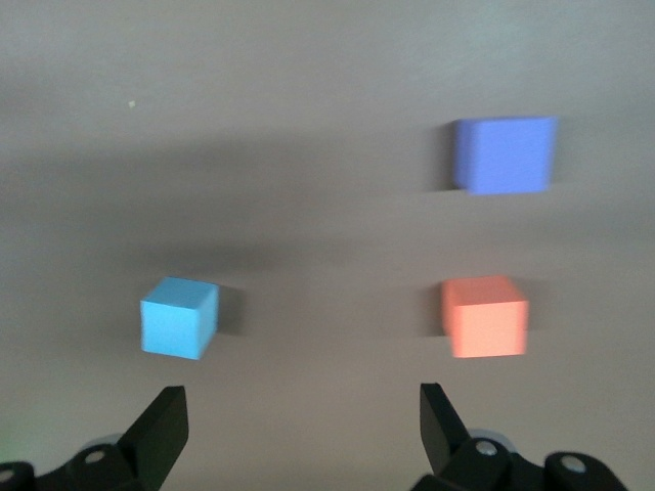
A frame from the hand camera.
Query: Which image half, left or right, should the arm drop a lid in so it shares a side with the purple block at pixel (506, 154)?
Result: right
Query: If someone looks at this photo as it is, which side, right or left, should they search for the orange block at pixel (486, 316)?
Result: right
Query: Which direction, left or right, in the image should the blue block at pixel (180, 318) be carried to place it onto the orange block at pixel (486, 316)?
Result: right
Query: If the arm must grab whichever item is horizontally nearer the right edge of the image, which does it take, the purple block at pixel (506, 154) or the blue block at pixel (180, 318)?
Result: the purple block
